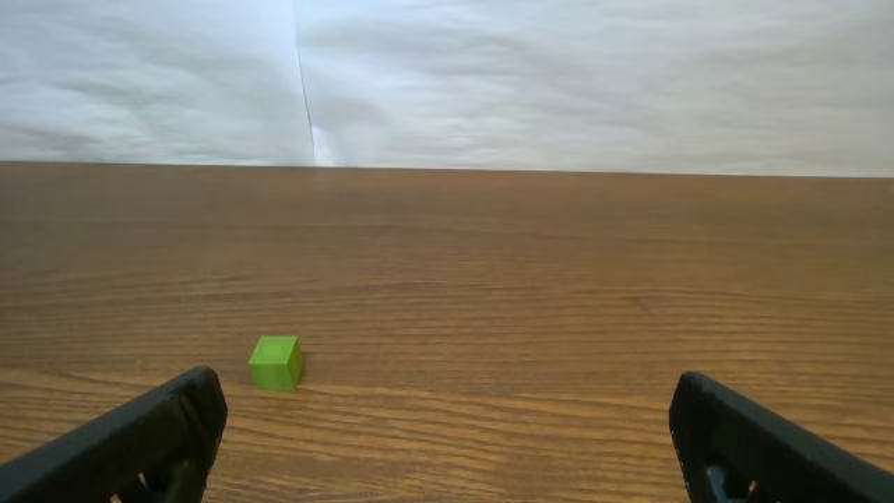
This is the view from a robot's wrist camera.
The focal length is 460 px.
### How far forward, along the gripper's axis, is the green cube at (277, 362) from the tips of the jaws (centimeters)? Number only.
16.1

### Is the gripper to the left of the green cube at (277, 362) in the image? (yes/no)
no

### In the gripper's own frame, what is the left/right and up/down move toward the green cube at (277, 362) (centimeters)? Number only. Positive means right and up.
-11.6, -13.5

